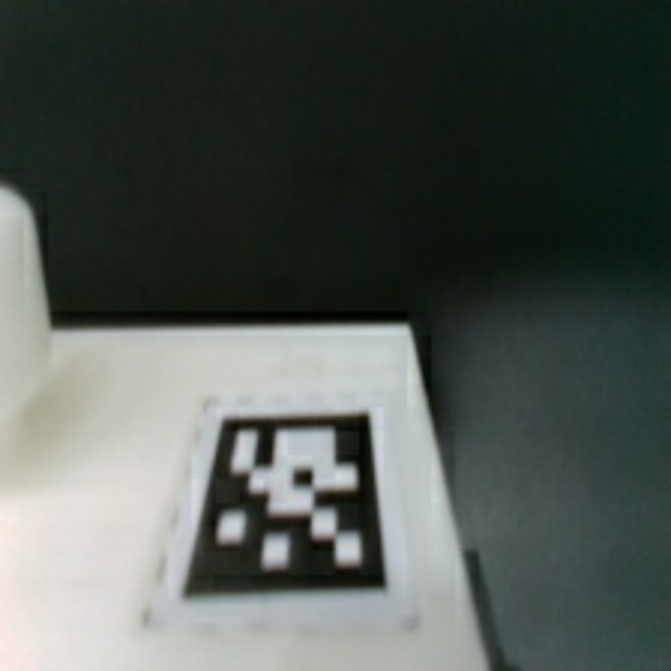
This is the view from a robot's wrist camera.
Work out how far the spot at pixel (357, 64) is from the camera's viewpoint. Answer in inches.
~3.1 in

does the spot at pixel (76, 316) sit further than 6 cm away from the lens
yes

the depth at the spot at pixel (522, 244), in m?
~0.084 m

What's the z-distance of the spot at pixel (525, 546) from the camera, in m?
~0.097 m

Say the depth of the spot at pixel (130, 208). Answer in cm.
~8.2 cm

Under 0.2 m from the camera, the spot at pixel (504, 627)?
yes

